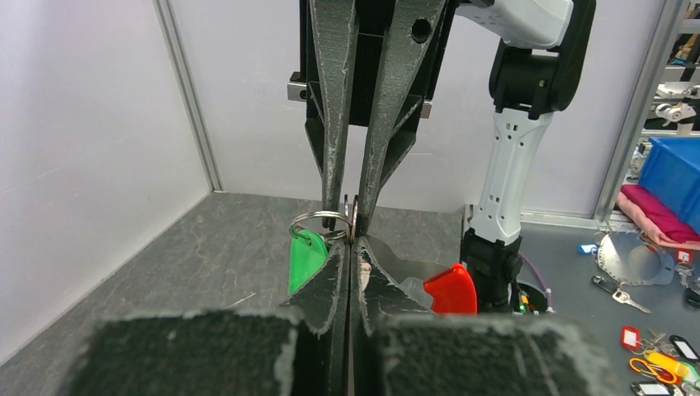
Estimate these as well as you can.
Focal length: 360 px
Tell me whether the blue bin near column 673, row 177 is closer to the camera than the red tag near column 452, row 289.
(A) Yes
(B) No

(B)

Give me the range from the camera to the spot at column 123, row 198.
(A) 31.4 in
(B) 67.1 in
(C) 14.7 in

(A)

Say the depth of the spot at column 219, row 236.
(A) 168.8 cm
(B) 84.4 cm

(B)

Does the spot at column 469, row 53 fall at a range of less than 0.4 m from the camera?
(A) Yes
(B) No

(B)

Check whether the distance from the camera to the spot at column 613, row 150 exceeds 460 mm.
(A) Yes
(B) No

(A)

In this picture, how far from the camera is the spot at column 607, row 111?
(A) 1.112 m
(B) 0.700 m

(B)

